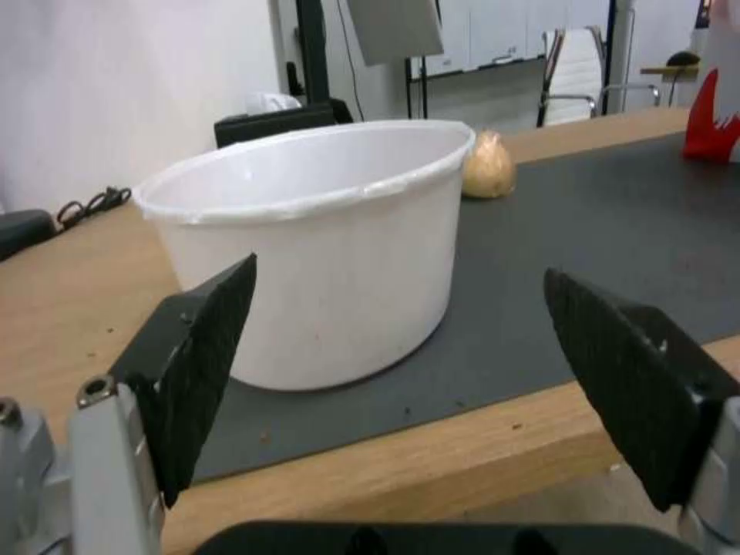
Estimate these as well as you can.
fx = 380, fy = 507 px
Input: What distance separates the spot at pixel (442, 275) from the camera?
Output: approx. 23.3 cm
Input: Next, the distance between the spot at pixel (442, 275) and the spot at pixel (562, 304).
Output: approx. 12.1 cm
Input: The spot at pixel (664, 42) to the spot at pixel (268, 398), how far?
Output: approx. 400.3 cm
Input: Depth to the spot at pixel (640, 453), please.
Output: approx. 8.4 cm
